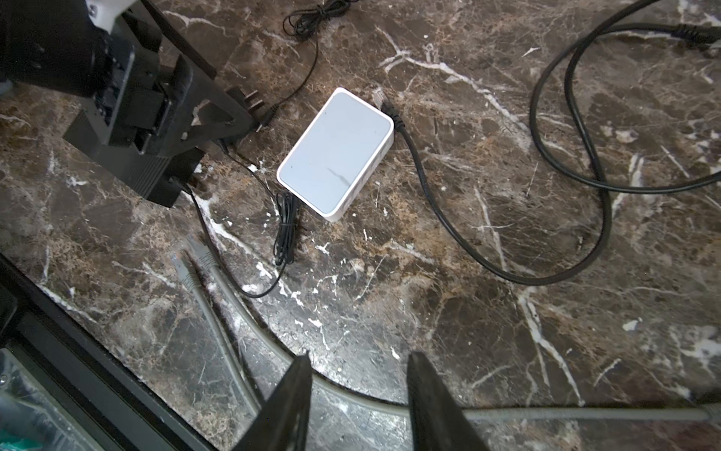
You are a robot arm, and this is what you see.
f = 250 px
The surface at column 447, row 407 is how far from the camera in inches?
Roughly 2.7 inches

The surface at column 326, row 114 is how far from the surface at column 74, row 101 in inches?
Roughly 13.4 inches

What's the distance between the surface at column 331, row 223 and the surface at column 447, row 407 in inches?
Roughly 7.3 inches

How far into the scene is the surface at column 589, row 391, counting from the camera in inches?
Roughly 7.4 inches

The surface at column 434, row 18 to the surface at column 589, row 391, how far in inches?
Roughly 13.5 inches

